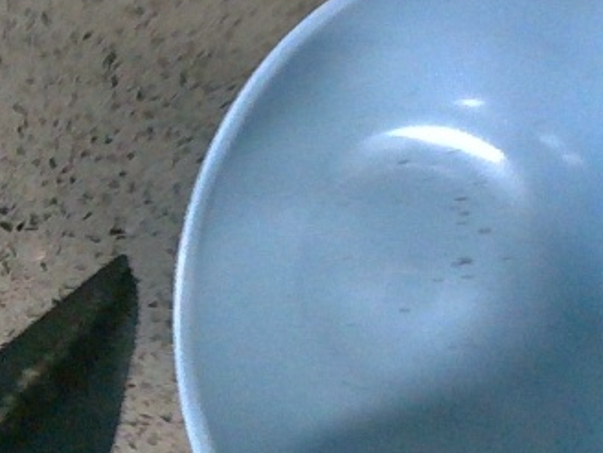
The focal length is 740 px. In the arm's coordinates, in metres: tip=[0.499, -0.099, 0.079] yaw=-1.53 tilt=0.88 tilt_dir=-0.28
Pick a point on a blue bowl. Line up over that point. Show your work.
Blue bowl: at (471, 194)
Where the gripper would land: (268, 309)
Offset right in the picture: about 0.051 m
Offset up in the picture: about 0.030 m
Picture right, in the arm's axes = (cos(yaw), sin(yaw)) = (cos(-1.53), sin(-1.53)) = (0.041, -0.999)
Picture up, in the arm's axes = (-sin(yaw), cos(yaw)) = (0.999, 0.041)
Move = offset right * picture right + offset up * picture up = 0.051 * (0.041, -0.999) + 0.030 * (0.999, 0.041) = (0.032, -0.050) m
Goal = tip + move = (0.499, -0.099) + (0.032, -0.050) = (0.531, -0.149) m
Length of the move = sqrt(0.032^2 + (-0.050)^2) = 0.059 m
Lined up to begin with (within 0.02 m)? 0.059 >= 0.02, so no
